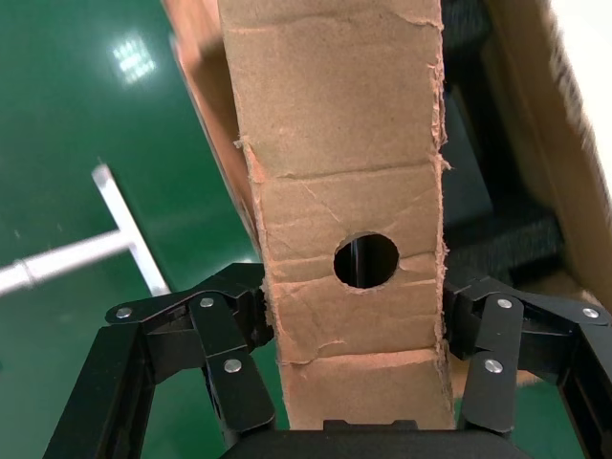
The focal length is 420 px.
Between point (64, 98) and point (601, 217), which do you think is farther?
point (64, 98)

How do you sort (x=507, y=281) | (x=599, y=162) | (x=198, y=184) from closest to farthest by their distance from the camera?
(x=599, y=162) < (x=507, y=281) < (x=198, y=184)

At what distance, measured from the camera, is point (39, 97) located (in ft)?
4.02

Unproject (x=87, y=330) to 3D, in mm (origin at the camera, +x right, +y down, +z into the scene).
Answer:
(-785, 363, 1499)

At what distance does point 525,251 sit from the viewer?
0.47 meters

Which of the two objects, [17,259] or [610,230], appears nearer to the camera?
[610,230]

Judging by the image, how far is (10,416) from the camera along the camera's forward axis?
5.718 feet

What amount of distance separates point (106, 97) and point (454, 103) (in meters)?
1.01

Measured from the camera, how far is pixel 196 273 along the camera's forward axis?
131.6cm

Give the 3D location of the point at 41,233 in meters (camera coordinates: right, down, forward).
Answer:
(-0.884, 0.015, 1.399)

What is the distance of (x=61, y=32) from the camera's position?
1.14 meters

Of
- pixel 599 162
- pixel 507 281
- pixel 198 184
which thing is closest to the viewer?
pixel 599 162

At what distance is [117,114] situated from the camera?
3.904 feet

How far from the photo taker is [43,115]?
1.24 metres

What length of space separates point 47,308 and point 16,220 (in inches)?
13.15

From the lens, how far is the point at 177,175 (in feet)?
3.98

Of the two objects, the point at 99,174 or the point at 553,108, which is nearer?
the point at 553,108

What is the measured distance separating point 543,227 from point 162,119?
101.5 centimetres

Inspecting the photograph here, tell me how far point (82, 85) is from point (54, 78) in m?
0.09

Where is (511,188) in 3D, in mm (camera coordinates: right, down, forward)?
(290, -58, 582)

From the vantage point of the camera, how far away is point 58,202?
1339mm

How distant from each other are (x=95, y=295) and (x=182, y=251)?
0.40 meters

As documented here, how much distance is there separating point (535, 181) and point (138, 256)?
3.867ft
